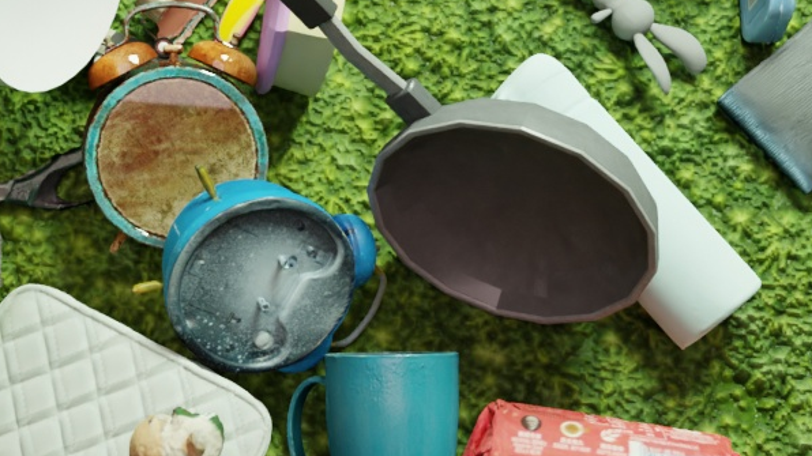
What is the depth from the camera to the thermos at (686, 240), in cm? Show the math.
Edges: (510, 75), (724, 320)
Physical size parallel to the image plane ≈ 20.9 cm
Size in the image = √((724 − 510)² + (320 − 75)²) = 325 px
Focal length ≈ 1250 px
Distance from the camera = focal length × physical size / size in the image = 1250 × 20.9 / 325 = 80.4 cm
